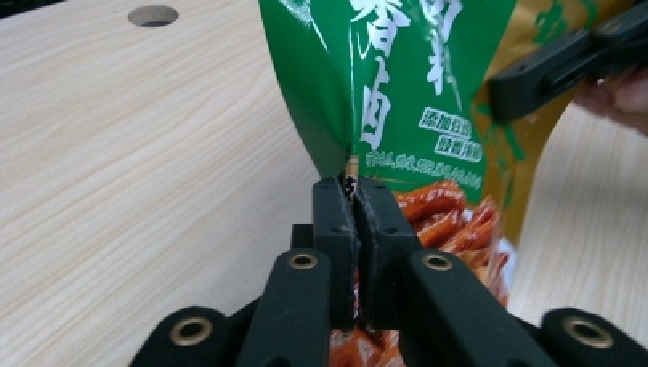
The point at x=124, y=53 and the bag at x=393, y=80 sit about 29.6 cm from each other.
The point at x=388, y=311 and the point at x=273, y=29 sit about 8.7 cm from each other.
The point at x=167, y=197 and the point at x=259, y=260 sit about 7.5 cm from each other.
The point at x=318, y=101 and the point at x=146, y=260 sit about 14.6 cm from each other.
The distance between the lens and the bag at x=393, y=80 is 11.9 cm.
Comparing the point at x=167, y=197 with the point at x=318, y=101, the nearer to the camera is the point at x=318, y=101.
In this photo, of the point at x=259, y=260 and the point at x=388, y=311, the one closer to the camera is the point at x=388, y=311.
